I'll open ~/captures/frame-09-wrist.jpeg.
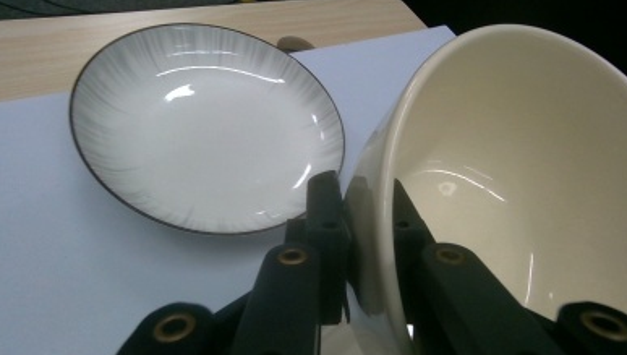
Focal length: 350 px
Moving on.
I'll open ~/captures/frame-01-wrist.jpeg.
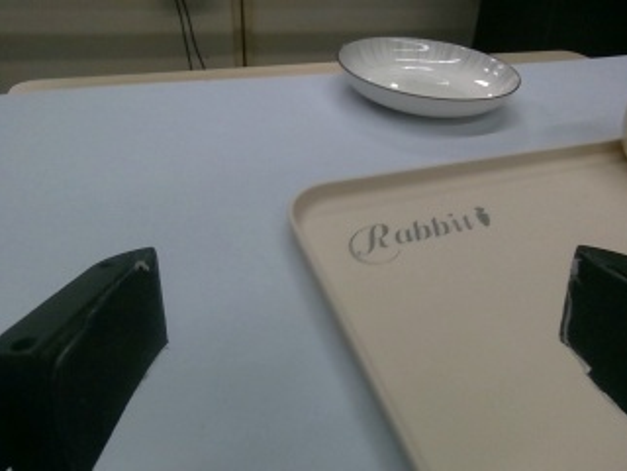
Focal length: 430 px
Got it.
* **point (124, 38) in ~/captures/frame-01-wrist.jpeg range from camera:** 1.33 m
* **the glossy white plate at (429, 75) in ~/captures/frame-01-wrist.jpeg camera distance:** 0.47 m
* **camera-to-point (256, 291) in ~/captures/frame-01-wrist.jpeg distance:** 0.22 m
